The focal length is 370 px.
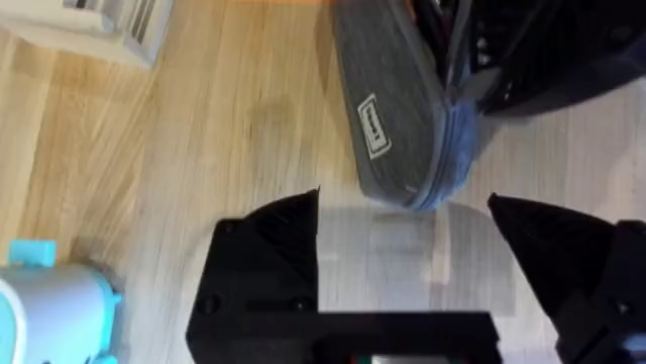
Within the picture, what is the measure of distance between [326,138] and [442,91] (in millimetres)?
124

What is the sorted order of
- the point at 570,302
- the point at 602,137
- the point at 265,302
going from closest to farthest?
the point at 265,302, the point at 570,302, the point at 602,137

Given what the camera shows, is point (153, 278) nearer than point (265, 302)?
No

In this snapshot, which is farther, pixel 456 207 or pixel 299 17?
pixel 299 17

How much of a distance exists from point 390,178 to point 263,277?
12.5 centimetres

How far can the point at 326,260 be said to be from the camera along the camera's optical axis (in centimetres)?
27.3

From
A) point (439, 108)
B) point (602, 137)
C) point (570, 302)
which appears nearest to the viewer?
point (570, 302)

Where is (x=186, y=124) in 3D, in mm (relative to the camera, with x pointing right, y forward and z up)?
(-108, 298, 49)

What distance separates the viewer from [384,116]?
222 mm

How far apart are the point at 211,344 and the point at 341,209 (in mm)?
185

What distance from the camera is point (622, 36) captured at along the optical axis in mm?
109

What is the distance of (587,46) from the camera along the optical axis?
119 millimetres

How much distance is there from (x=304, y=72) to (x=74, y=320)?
23.7 centimetres

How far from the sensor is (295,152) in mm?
288

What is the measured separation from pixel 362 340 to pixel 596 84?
11.5 cm

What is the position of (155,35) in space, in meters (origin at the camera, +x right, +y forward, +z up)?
(-0.136, 0.304, 0.124)

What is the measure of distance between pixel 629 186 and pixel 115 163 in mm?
391

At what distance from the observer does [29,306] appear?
7.90 inches

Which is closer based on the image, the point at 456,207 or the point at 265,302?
the point at 265,302

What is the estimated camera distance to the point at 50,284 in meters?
0.226

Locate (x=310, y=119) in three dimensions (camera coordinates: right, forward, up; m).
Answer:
(-0.008, 0.291, 0.052)

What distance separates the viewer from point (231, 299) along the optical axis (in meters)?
0.113

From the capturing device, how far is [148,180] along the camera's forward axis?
0.293 m
